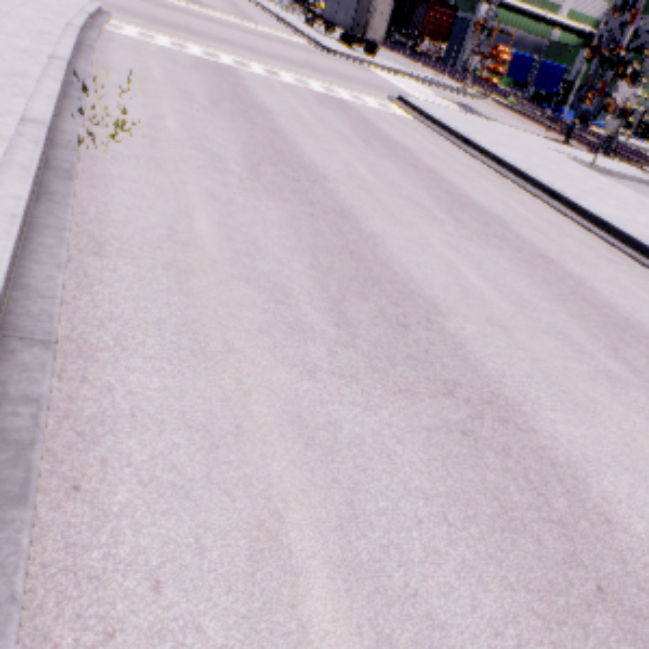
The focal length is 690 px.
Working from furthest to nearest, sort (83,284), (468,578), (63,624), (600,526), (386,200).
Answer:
(386,200)
(83,284)
(600,526)
(468,578)
(63,624)

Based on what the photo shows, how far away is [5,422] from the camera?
4.01 metres

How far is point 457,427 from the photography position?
18.7ft

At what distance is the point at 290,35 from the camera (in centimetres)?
4985

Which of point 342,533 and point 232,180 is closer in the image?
point 342,533

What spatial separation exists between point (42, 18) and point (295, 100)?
6.68 metres

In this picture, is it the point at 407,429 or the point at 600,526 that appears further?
the point at 407,429

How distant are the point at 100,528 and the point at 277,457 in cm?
138

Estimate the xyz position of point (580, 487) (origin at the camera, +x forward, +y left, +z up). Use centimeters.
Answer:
(533, -203, -131)

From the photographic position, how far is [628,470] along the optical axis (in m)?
5.84

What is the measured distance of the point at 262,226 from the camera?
9.32 meters

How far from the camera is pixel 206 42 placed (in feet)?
95.5

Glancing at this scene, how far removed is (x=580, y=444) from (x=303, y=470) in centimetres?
286

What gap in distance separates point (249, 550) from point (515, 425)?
320 centimetres

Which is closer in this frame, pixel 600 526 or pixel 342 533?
pixel 342 533

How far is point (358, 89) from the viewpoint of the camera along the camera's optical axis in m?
29.9

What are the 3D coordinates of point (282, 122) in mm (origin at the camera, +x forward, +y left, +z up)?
(17218, 972, 4436)

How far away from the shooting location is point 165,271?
701 cm

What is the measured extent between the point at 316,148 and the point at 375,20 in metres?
44.7

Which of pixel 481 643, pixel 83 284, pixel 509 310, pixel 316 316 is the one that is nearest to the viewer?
pixel 481 643

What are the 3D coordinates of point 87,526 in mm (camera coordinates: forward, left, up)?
(3496, 1246, -1070)

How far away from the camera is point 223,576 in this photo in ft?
11.2

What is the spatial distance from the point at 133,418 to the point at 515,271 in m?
7.78
